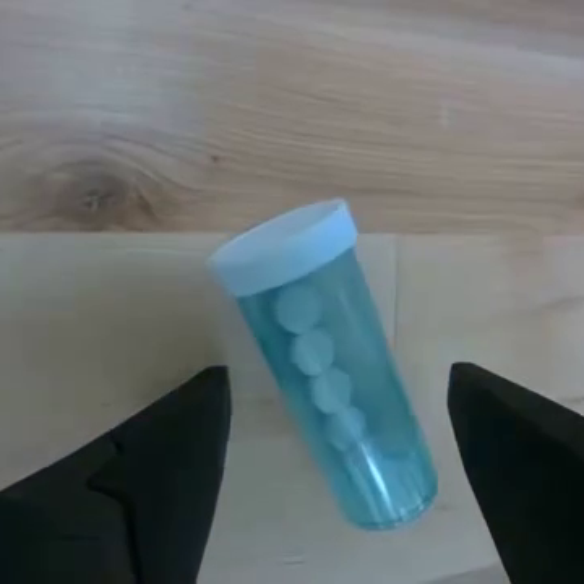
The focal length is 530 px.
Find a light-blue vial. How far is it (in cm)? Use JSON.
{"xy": [287, 268], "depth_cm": 9.5}
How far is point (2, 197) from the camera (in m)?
0.090
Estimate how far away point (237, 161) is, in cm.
10.2
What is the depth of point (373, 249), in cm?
11.3
